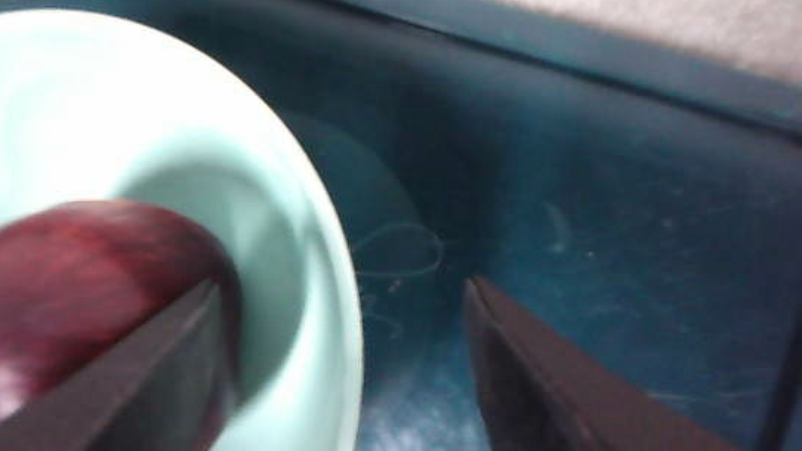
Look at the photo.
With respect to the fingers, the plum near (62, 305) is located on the left.
